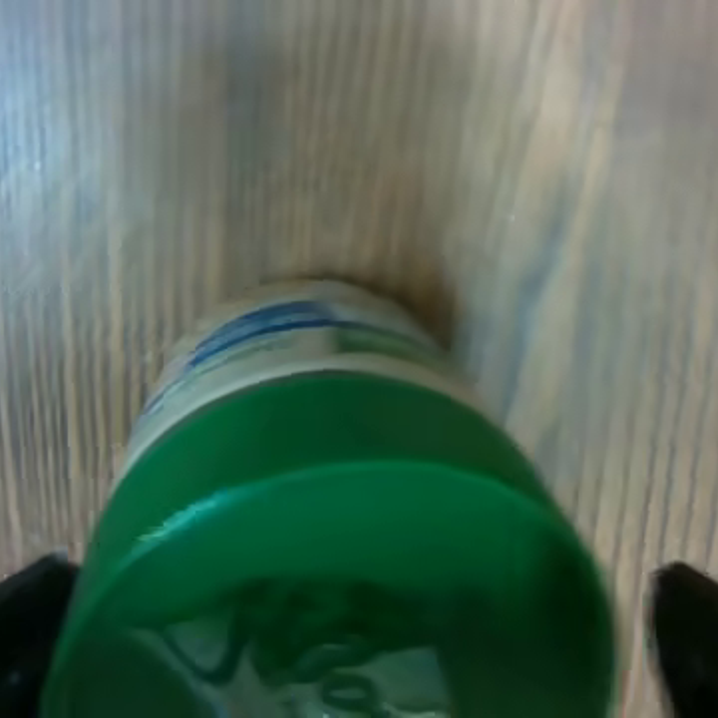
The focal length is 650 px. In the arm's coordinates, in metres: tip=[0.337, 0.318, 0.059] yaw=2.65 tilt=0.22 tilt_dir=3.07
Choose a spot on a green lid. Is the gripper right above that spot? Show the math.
Green lid: at (338, 497)
Spot straight below the gripper: (379, 593)
Offset right in the picture ≈ -0.008 m
Offset up in the picture ≈ 0.028 m
Picture right, in the arm's axes = (cos(yaw), sin(yaw)) = (cos(2.65), sin(2.65)) = (-0.882, 0.472)
Picture up, in the arm's axes = (-sin(yaw), cos(yaw)) = (-0.472, -0.882)
Move = offset right · picture right + offset up · picture up = -0.008 · (-0.882, 0.472) + 0.028 · (-0.472, -0.882) = (-0.006, -0.028) m
New position = tip + move = (0.337, 0.318) + (-0.006, -0.028) = (0.331, 0.290) m
Length of the move = √((-0.006)² + (-0.028)²) = 0.029 m
Lined up (within 0.02 m)? 0.029 ≥ 0.02, so no
